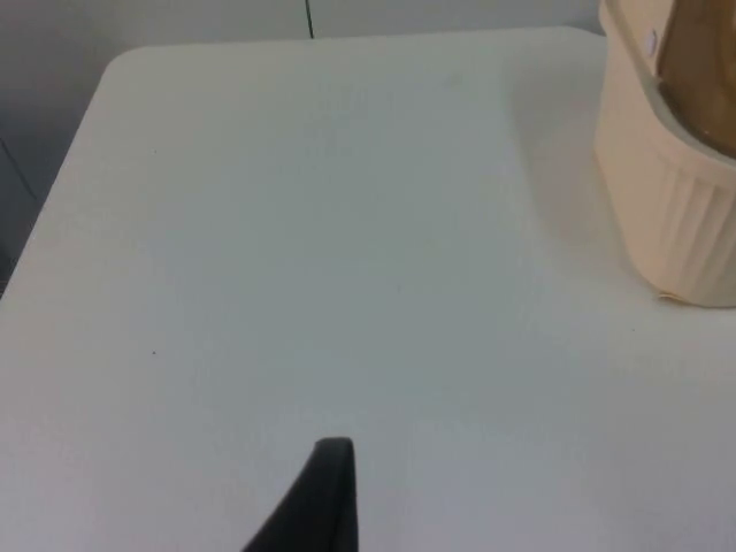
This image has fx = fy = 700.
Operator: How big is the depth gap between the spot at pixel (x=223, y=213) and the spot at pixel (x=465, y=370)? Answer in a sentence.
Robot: My estimate is 11.5cm.
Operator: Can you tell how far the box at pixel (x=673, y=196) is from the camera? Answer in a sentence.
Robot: I'd estimate 43.2cm.
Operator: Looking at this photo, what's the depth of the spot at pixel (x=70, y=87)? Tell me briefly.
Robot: Somewhere near 80.7cm.
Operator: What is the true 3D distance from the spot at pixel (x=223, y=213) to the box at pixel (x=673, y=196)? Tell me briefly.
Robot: Approximately 33.1cm.
